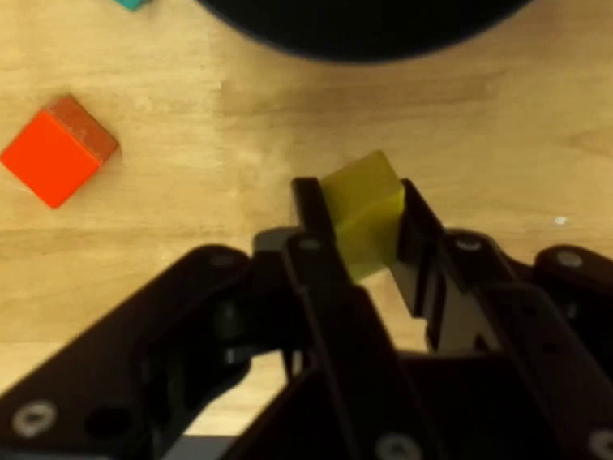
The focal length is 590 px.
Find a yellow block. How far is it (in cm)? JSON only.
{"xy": [362, 189], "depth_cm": 15.6}
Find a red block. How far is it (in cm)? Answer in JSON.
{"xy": [62, 146], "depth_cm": 27.4}
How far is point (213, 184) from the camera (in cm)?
30.6
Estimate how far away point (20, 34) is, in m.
0.283
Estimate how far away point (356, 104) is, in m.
0.283
